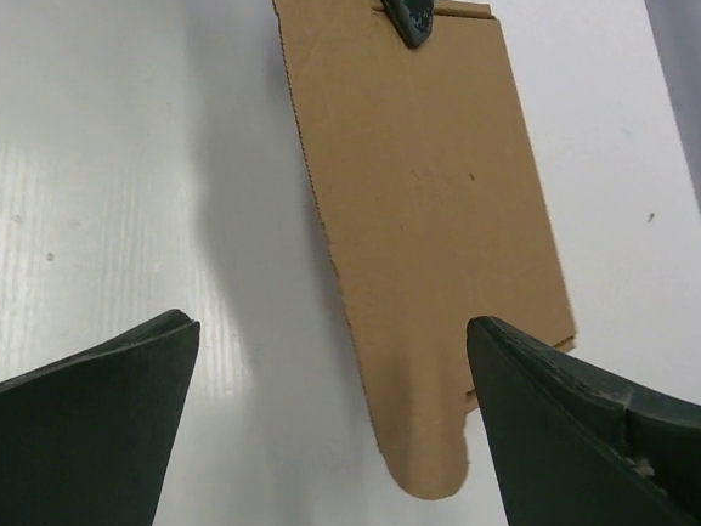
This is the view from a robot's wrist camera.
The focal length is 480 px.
[INFO] farther from viewpoint pixel x=560, y=428 vs pixel x=143, y=326: Pixel x=143, y=326.
[INFO] pixel x=609, y=122 observed depth: 45.0 cm.
[INFO] pixel x=328, y=67 / pixel x=575, y=361 distance: 13.4 cm.
[INFO] lens-to-pixel x=96, y=332 distance: 25.5 cm.
[INFO] farther-by pixel x=649, y=300 vs pixel x=328, y=67: 23.5 cm.
[INFO] distance from camera to pixel x=575, y=361: 10.2 cm.
